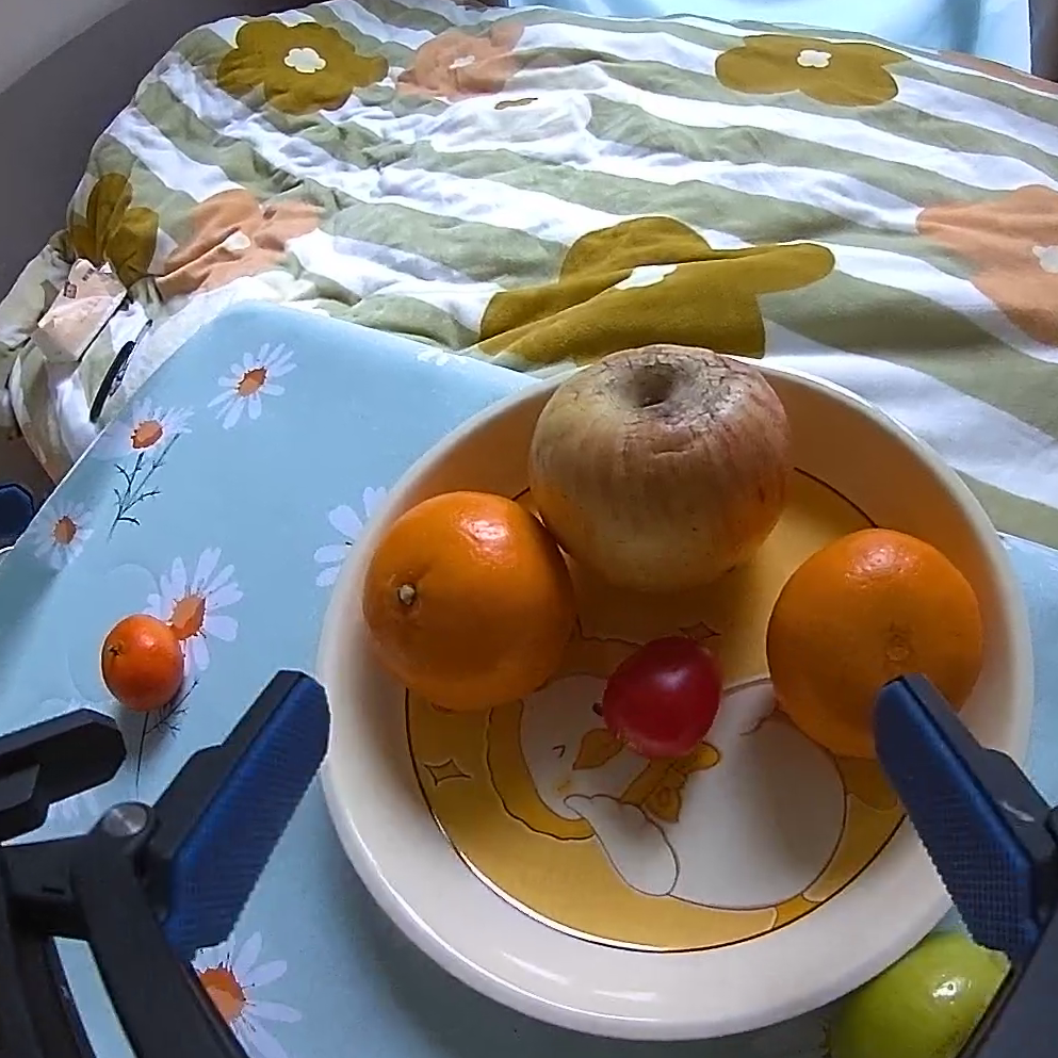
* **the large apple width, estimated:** 6.8 centimetres
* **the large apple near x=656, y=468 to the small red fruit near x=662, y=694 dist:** 5.8 centimetres
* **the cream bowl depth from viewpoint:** 12.9 centimetres
